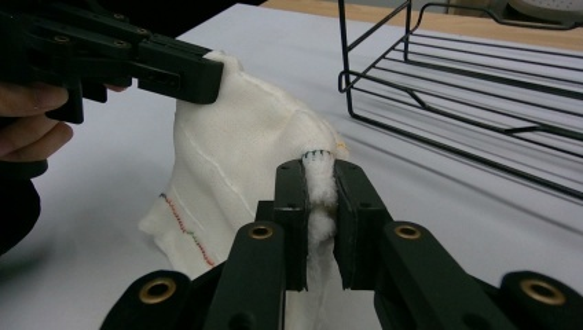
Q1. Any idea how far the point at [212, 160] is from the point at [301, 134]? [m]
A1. 0.07

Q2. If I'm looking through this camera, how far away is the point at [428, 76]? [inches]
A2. 12

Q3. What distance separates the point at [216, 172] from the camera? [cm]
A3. 14

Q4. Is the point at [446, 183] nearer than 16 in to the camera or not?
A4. yes

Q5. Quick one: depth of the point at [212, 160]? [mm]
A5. 149

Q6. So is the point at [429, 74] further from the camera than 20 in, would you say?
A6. no

